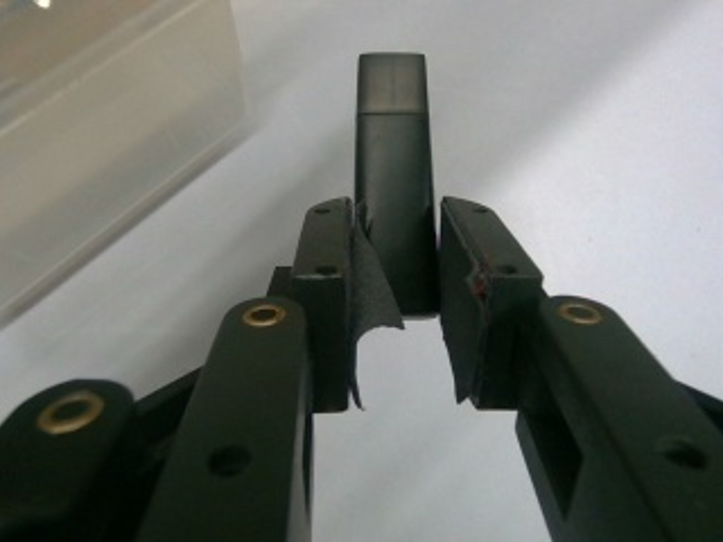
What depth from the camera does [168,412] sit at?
0.227ft

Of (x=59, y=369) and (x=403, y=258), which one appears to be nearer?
(x=403, y=258)

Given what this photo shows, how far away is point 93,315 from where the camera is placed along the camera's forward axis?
0.166 meters

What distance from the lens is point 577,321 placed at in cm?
7.5

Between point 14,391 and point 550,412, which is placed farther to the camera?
point 14,391

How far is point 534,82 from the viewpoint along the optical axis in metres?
0.208

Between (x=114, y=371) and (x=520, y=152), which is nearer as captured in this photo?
(x=114, y=371)

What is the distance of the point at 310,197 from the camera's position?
185 mm

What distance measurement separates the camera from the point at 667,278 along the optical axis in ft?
0.607

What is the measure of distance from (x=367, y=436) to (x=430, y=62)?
0.501 feet

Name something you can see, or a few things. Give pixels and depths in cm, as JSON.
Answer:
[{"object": "small black stick", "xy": [394, 159], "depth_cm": 10.2}]

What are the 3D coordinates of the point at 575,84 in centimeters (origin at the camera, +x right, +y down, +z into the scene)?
(9.2, -8.0, 20.9)

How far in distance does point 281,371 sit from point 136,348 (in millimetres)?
119

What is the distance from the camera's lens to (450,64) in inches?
8.16

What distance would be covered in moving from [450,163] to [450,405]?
0.303 feet

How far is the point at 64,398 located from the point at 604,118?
21.6 cm

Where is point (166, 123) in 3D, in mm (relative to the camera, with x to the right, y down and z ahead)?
(-55, -42, 139)

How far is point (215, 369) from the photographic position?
0.066 metres
